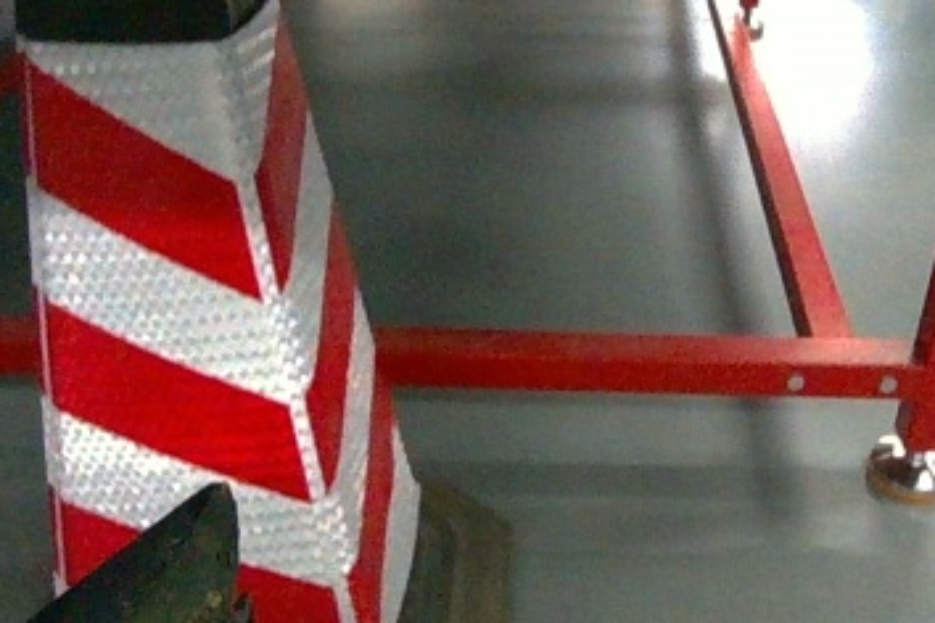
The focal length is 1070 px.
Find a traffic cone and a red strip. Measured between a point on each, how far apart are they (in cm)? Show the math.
Traffic cone: at (204, 333), depth ≈ 56.7 cm
Red strip: at (99, 162), depth ≈ 52.9 cm
Gap in the image plane ≈ 9.6 cm
Depth gap = 56.7 - 52.9 = 3.8 cm
Distance = sqrt(gap in the image plane^2 + depth gap^2) = sqrt(9.6^2 + 3.8^2) = 10.3 cm
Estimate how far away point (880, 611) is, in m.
0.88
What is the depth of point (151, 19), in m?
0.50
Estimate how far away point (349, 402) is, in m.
0.66
